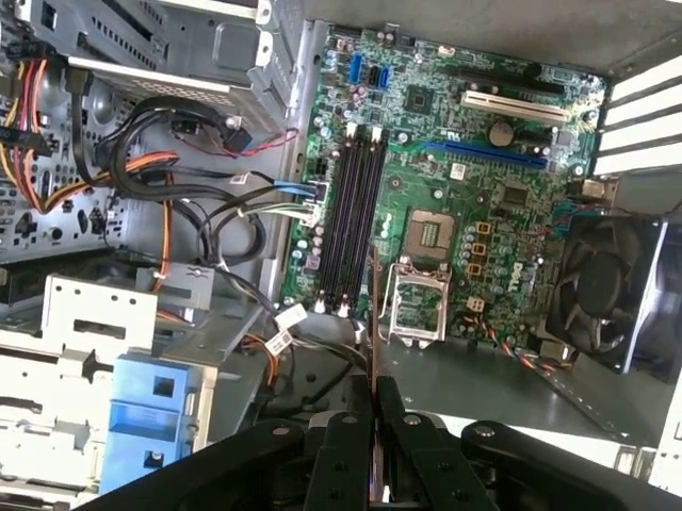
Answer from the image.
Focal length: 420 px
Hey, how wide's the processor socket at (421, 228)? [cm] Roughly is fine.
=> 4 centimetres.
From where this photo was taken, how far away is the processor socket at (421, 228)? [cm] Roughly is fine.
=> 36 centimetres.
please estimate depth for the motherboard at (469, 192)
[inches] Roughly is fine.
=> 14 inches.
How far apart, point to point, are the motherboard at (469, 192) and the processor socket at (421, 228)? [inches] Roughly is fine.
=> 2 inches.
